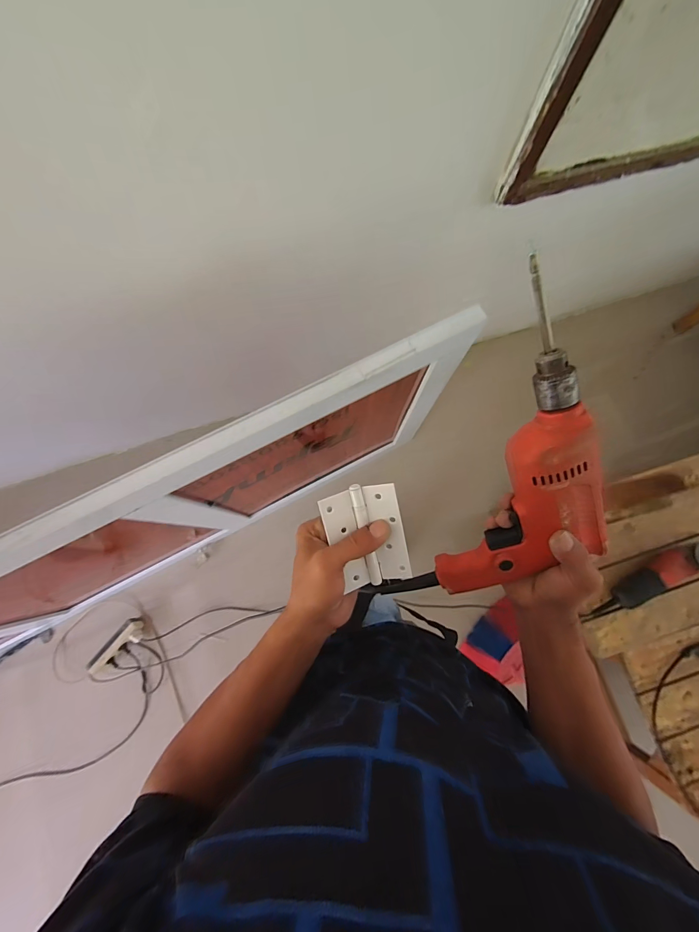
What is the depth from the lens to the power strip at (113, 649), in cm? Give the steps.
Edge pixels: (143, 619), (91, 677)
Real size parallel to the image plane ~ 25.8 cm
Apparent size = sqrt((143 - 91)**2 + (677 - 619)**2) = 78 px
Focal length ~ 370 px
Depth = focal length * real size / apparent size = 370 * 25.8 / 78 = 122.4 cm
